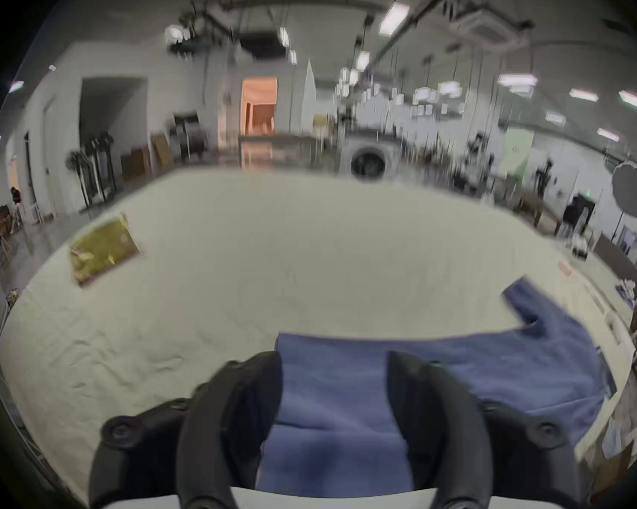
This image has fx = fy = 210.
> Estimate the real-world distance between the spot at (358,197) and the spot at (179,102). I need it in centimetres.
643.7 centimetres.
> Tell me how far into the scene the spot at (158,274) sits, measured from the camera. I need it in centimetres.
29.6 centimetres.
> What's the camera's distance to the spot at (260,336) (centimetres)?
23.4 centimetres.
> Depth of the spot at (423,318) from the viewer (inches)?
10.9 inches.
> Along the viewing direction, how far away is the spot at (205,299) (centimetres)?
27.0 centimetres.
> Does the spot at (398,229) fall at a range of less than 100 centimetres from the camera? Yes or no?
Yes.
